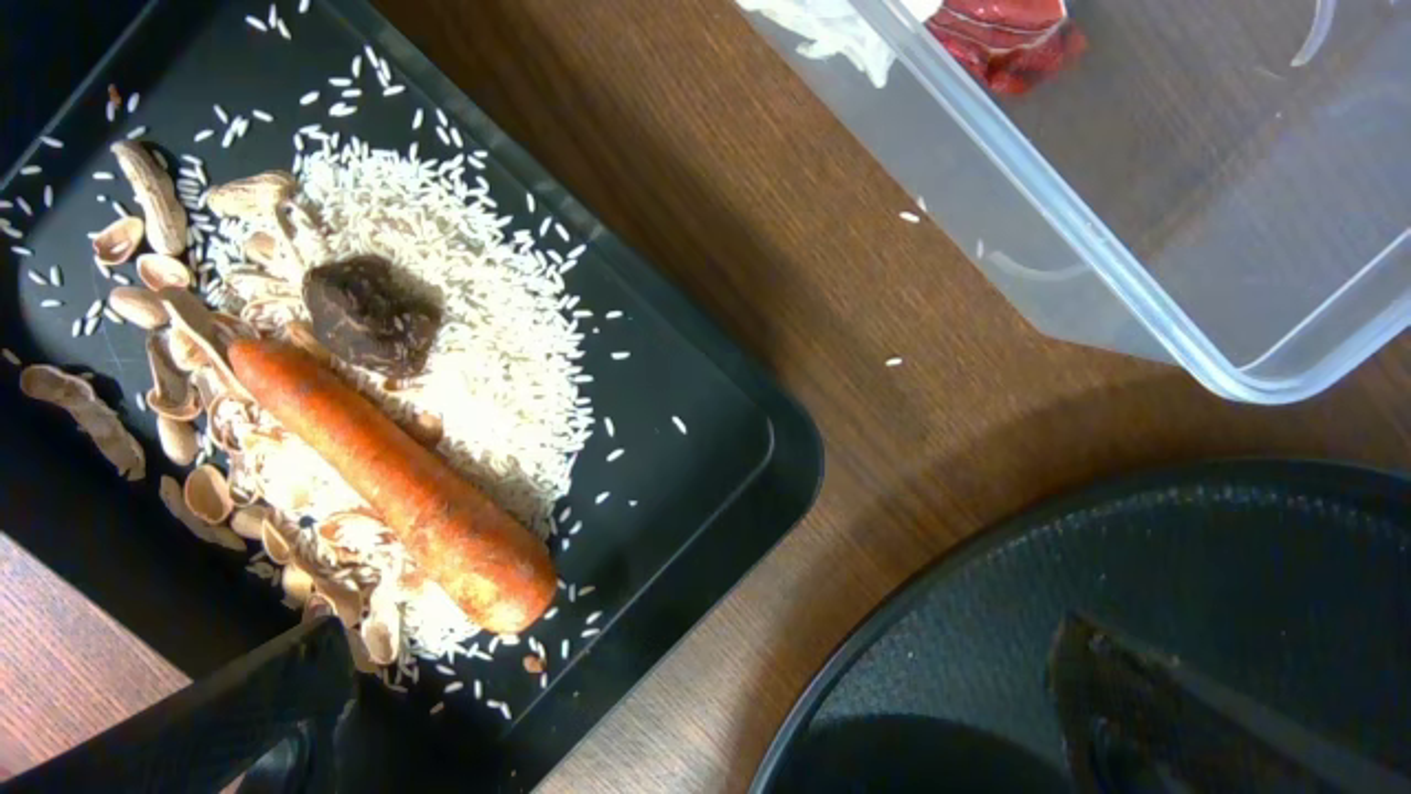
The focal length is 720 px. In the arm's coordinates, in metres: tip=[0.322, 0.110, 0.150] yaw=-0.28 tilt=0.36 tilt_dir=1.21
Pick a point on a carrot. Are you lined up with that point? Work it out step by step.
Carrot: at (389, 477)
Going straight down, the gripper lands at: (692, 453)
Offset right in the picture ~ -0.096 m
Offset up in the picture ~ -0.004 m
Picture right, in the arm's axes = (cos(yaw), sin(yaw)) = (cos(-0.28), sin(-0.28)) = (0.961, -0.276)
Picture up, in the arm's axes = (-sin(yaw), cos(yaw)) = (0.276, 0.961)
Move = offset right * picture right + offset up * picture up = -0.096 * (0.961, -0.276) + (-0.004) * (0.276, 0.961) = (-0.093, 0.023) m
Goal = tip + move = (0.322, 0.110) + (-0.093, 0.023) = (0.229, 0.133) m
Length of the move = sqrt((-0.093)**2 + 0.023**2) = 0.096 m
Lined up (within 0.02 m)? 0.096 >= 0.02, so no
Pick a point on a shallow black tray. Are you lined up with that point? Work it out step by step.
Shallow black tray: at (728, 420)
Going straight down, the gripper lands at: (692, 453)
Offset right in the picture ~ 0.012 m
Offset up in the picture ~ 0.012 m
Picture right, in the arm's axes = (cos(yaw), sin(yaw)) = (cos(-0.28), sin(-0.28)) = (0.961, -0.276)
Picture up, in the arm's axes = (-sin(yaw), cos(yaw)) = (0.276, 0.961)
Move = offset right * picture right + offset up * picture up = 0.012 * (0.961, -0.276) + 0.012 * (0.276, 0.961) = (0.015, 0.008) m
Goal = tip + move = (0.322, 0.110) + (0.015, 0.008) = (0.337, 0.118) m
Length of the move = sqrt(0.015**2 + 0.008**2) = 0.017 m
Lined up (within 0.02 m)? 0.017 < 0.02, so yes
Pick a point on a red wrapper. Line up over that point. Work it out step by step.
Red wrapper: at (1004, 34)
Going straight down, the gripper lands at: (692, 453)
Offset right in the picture ~ 0.098 m
Offset up in the picture ~ 0.137 m
Picture right, in the arm's axes = (cos(yaw), sin(yaw)) = (cos(-0.28), sin(-0.28)) = (0.961, -0.276)
Picture up, in the arm's axes = (-sin(yaw), cos(yaw)) = (0.276, 0.961)
Move = offset right * picture right + offset up * picture up = 0.098 * (0.961, -0.276) + 0.137 * (0.276, 0.961) = (0.132, 0.105) m
Goal = tip + move = (0.322, 0.110) + (0.132, 0.105) = (0.454, 0.215) m
Length of the move = sqrt(0.132**2 + 0.105**2) = 0.169 m
Lined up already (within 0.02 m)? 0.169 >= 0.02, so no
